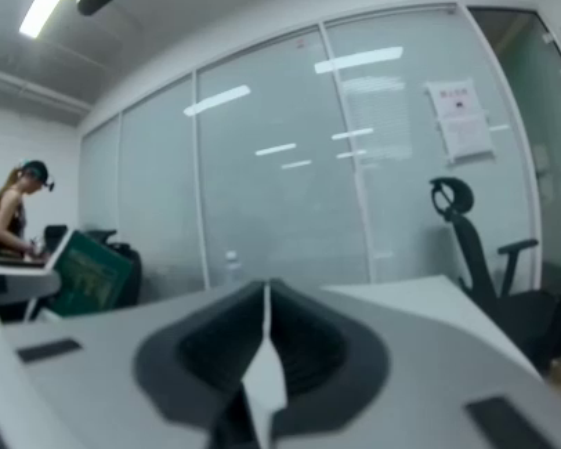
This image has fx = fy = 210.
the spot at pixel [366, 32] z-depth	93.6 cm
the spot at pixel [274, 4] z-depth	108.6 cm
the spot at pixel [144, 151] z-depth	157.7 cm
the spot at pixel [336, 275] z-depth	118.2 cm
